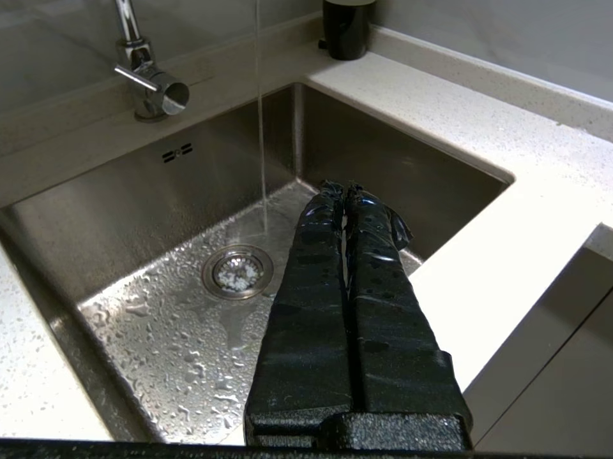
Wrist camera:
Is the surface at (525, 238) nearer to the camera than the surface at (324, 162), or the other way round?
Options: the surface at (324, 162) | the surface at (525, 238)

the surface at (525, 238)

Estimate how far from the lens the surface at (369, 34) is.
Options: 474 mm | 1212 mm | 1938 mm | 758 mm

758 mm

Find the depth of the surface at (142, 226).
Options: 2860 mm | 1344 mm | 631 mm

631 mm

Give the range difference of the surface at (522, 125) relative to the surface at (483, 310).
Options: 225 mm | 139 mm

225 mm

Tell me how far into the scene the surface at (522, 182) sits, measured from the camera.
Options: 505 mm | 2218 mm | 1059 mm

505 mm

Estimate the real-world distance between the surface at (369, 34) and the surface at (522, 125).
Options: 223 mm | 322 mm

322 mm

